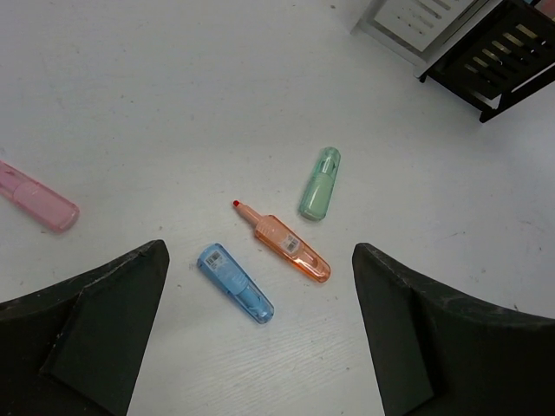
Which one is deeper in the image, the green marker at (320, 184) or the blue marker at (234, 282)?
I think the green marker.
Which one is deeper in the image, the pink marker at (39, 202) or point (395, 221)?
I think point (395, 221).
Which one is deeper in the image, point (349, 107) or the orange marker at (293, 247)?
I think point (349, 107).
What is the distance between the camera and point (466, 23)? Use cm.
Depth: 37.0 cm.
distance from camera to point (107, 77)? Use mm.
Maybe 335 mm.
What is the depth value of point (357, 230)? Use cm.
Point (357, 230) sits about 36.3 cm away.
